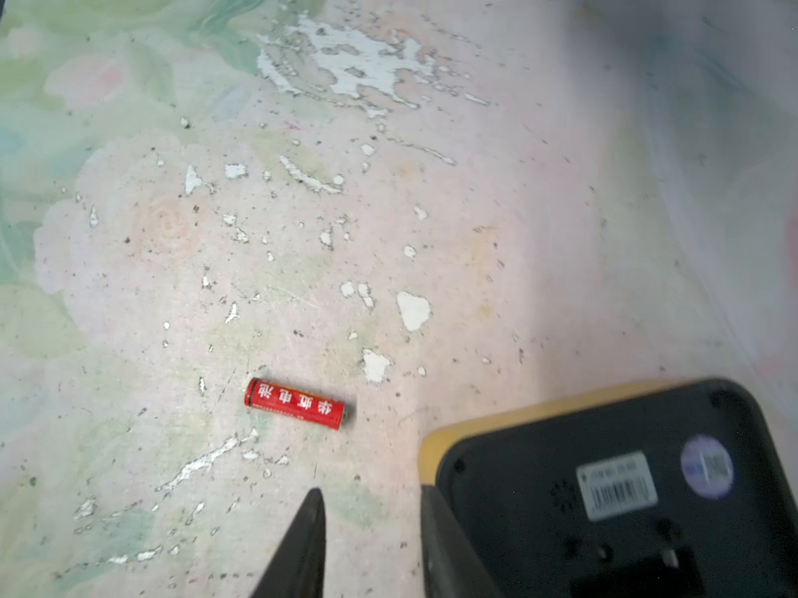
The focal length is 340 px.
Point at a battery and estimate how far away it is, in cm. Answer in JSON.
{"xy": [295, 404], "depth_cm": 16.3}
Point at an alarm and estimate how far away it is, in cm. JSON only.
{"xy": [606, 492], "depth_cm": 14.4}
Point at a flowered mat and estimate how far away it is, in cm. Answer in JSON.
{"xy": [140, 233], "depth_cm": 18.7}
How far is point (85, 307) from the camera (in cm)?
17.8
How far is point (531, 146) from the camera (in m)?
0.215
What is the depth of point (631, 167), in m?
0.217
